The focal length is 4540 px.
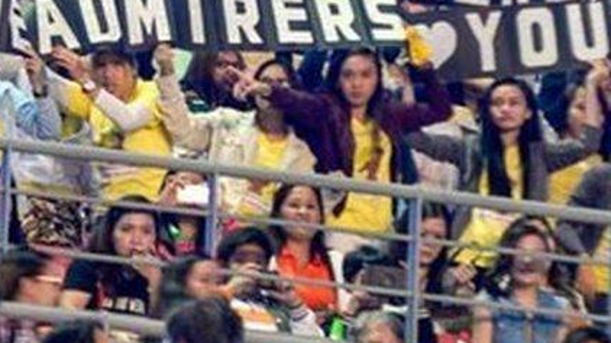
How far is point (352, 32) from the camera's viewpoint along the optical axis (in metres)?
21.0

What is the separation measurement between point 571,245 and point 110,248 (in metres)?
2.56

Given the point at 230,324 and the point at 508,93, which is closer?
the point at 230,324

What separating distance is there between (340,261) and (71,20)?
220cm

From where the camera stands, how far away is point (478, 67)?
815 inches

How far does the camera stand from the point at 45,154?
17819 millimetres

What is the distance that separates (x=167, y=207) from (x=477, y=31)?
331cm

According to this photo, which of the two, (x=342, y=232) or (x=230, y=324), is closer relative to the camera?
(x=230, y=324)

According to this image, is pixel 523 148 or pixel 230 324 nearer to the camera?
pixel 230 324

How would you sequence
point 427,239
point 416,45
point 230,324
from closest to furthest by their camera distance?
point 230,324 → point 427,239 → point 416,45

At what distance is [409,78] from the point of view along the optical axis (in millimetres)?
21728

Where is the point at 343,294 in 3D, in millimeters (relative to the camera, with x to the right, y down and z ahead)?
(162, 518, 19143)

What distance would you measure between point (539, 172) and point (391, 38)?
1.32m

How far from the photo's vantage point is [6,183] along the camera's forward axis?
18010 millimetres

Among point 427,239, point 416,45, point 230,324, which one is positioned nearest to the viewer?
point 230,324

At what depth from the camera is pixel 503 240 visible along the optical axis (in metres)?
19.0

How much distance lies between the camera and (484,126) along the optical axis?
2021 cm

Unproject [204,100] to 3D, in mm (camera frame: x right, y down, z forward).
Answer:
(-485, -342, 21918)

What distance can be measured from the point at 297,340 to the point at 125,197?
3.17m

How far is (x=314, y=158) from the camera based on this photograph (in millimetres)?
20253

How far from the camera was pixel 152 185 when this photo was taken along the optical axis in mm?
20048

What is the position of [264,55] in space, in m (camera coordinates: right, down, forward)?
(-0.20, -0.57, 22.43)

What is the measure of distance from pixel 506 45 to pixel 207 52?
70.2 inches
